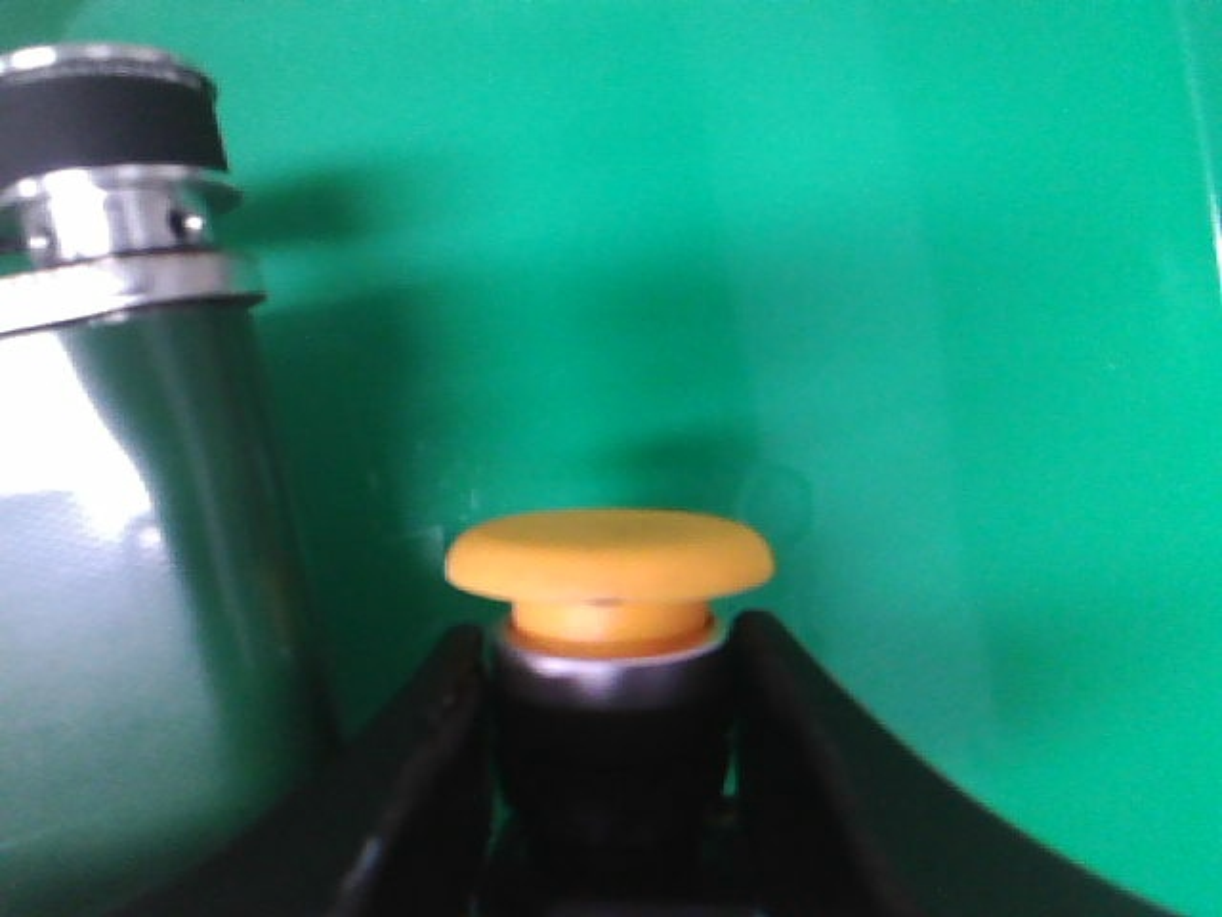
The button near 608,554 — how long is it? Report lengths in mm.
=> 37 millimetres end to end.
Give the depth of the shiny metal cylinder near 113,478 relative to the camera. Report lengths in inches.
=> Roughly 3.9 inches.
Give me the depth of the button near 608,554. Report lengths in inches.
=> About 4.0 inches from the camera.
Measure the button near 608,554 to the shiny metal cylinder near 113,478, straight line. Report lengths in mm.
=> 53 millimetres or so.
